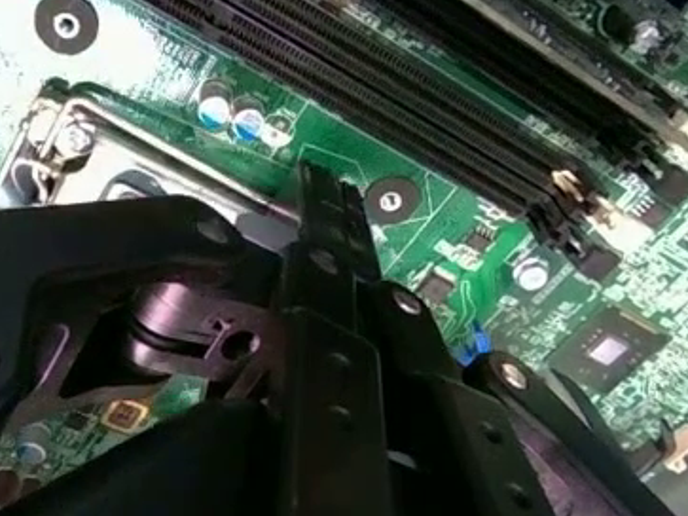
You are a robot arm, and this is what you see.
<question>how far past the point at (x=69, y=198) is the point at (x=433, y=285), depth-wise</question>
<answer>about 2.6 cm</answer>
<question>As seen in the photo, which lies farther from the camera: the point at (x=74, y=399) or the point at (x=52, y=80)?</question>
<answer>the point at (x=52, y=80)</answer>
<question>Distance of the point at (x=334, y=0) from the lens?</question>
<answer>about 13.8 cm</answer>
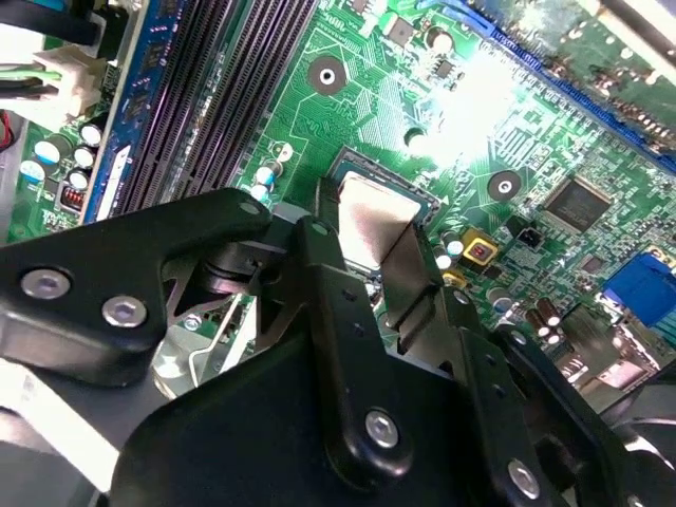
<question>how far past the point at (x=562, y=455) is the point at (x=512, y=200), depth-wise</question>
<answer>about 5.9 cm</answer>
<question>As seen in the photo, which lies farther from the camera: the point at (x=480, y=133) or the point at (x=611, y=262)?</question>
<answer>the point at (x=611, y=262)</answer>
<question>Distance of the point at (x=528, y=273) from the lens?</question>
<answer>about 17.5 cm</answer>
